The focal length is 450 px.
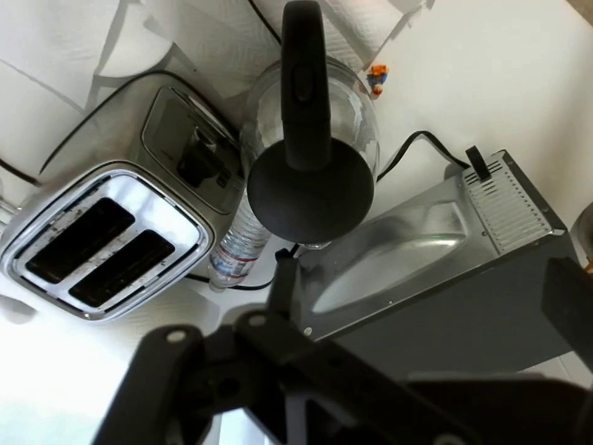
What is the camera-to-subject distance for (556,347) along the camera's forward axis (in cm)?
52.3

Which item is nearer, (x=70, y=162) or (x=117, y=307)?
(x=70, y=162)

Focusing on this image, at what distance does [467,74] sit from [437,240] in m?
0.20

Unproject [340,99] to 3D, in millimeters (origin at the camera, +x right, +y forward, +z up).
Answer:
(43, 442, 121)

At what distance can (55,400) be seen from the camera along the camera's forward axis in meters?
0.69

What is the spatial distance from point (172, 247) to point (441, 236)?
0.980 feet

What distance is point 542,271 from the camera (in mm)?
454

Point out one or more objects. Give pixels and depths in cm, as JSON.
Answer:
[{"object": "plastic bottle", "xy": [241, 247], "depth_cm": 62.1}]

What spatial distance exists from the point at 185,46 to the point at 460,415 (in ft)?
1.72

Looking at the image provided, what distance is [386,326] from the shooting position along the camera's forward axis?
506 mm

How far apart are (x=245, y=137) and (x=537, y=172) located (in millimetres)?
401

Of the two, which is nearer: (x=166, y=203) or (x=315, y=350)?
(x=315, y=350)

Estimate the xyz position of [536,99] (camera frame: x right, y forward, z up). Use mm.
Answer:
(300, 544, 155)

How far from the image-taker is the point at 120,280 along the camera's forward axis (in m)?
0.50

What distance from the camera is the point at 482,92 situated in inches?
21.29

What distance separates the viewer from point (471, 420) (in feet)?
0.27

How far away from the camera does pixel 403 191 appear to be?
62.8 cm
